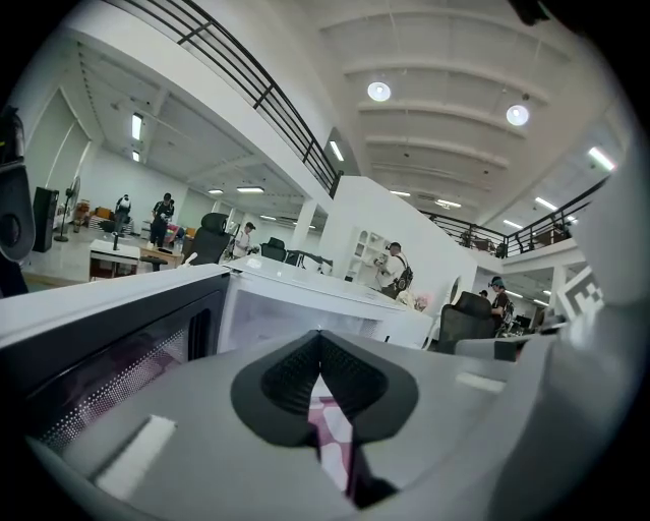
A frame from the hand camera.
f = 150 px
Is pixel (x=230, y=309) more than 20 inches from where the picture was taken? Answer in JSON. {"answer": false}
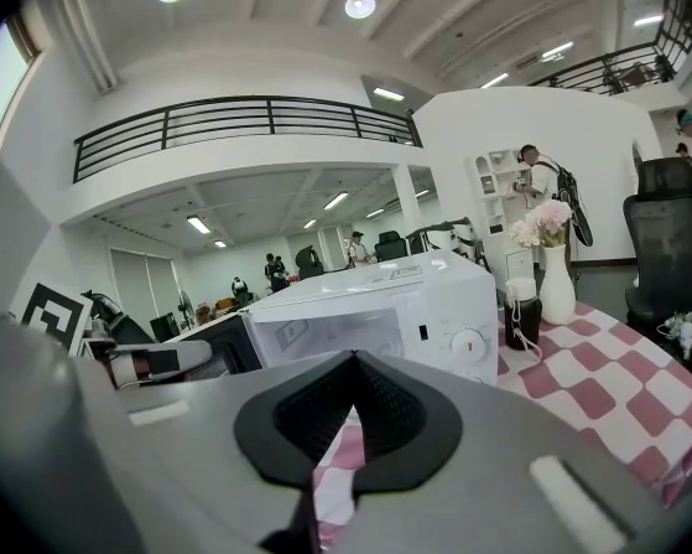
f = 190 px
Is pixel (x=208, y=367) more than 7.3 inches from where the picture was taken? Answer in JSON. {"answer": true}
